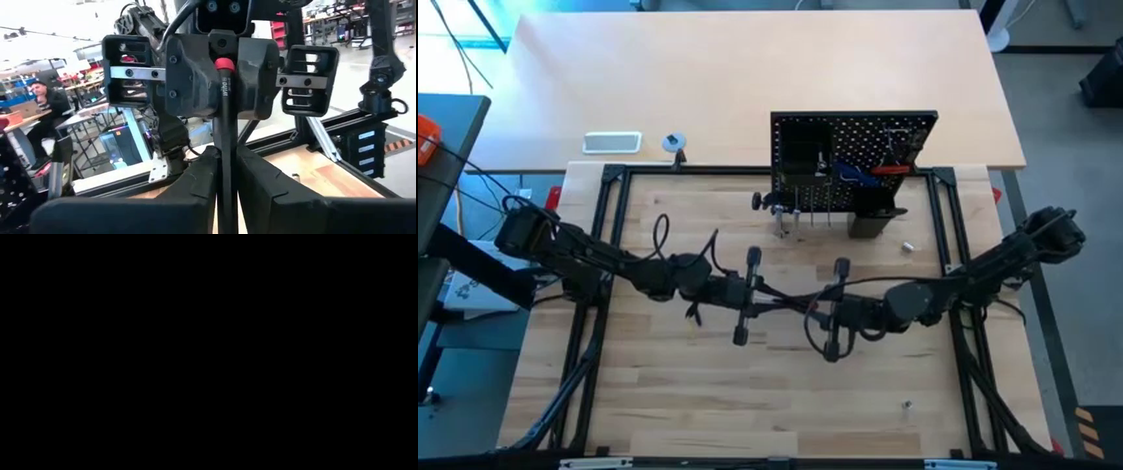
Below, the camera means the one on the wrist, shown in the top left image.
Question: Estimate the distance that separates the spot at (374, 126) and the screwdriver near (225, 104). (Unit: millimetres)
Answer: Best guess: 674 millimetres.

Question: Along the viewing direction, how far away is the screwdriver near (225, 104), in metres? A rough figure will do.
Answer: Roughly 0.10 metres.

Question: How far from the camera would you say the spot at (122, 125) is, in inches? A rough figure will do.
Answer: It's roughly 89 inches from the lens.

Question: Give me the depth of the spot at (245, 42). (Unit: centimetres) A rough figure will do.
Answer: Its depth is about 13 centimetres.

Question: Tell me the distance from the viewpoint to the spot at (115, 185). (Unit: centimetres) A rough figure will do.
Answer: Its depth is about 59 centimetres.

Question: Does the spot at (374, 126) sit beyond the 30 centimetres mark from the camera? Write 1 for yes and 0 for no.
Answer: 1

